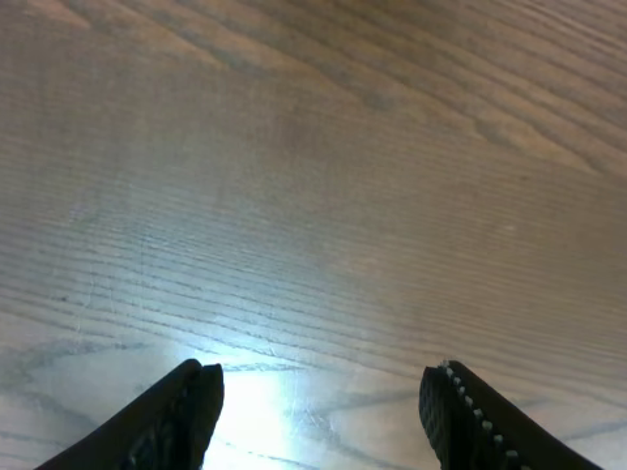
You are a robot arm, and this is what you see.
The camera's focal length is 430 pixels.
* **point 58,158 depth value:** 249 millimetres
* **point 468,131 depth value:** 281 millimetres
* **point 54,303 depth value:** 264 millimetres
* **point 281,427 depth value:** 303 millimetres
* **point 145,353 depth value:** 278 millimetres
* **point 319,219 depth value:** 278 millimetres
